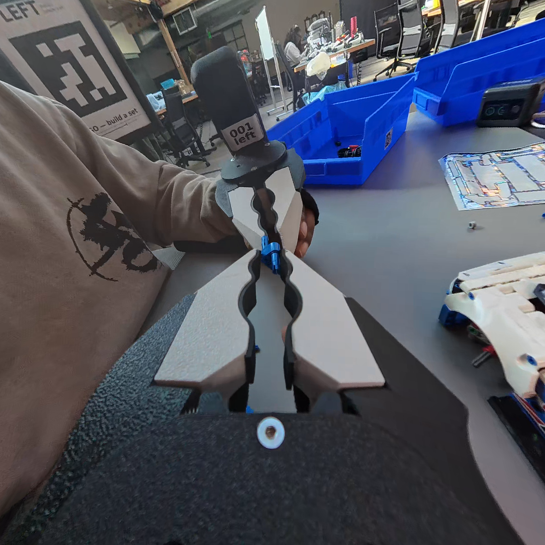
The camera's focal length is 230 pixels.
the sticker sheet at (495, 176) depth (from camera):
32 cm.
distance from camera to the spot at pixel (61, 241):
25 cm.
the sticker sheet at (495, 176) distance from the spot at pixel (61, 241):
55 cm.
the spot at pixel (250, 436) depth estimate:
5 cm.
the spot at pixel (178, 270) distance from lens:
37 cm.
